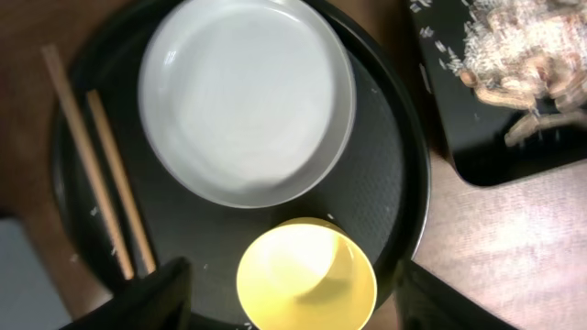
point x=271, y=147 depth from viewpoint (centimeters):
28
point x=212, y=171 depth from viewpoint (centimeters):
29
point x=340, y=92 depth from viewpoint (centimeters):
25
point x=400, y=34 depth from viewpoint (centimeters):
25
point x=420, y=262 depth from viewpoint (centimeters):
29
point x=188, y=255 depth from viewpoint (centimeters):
32
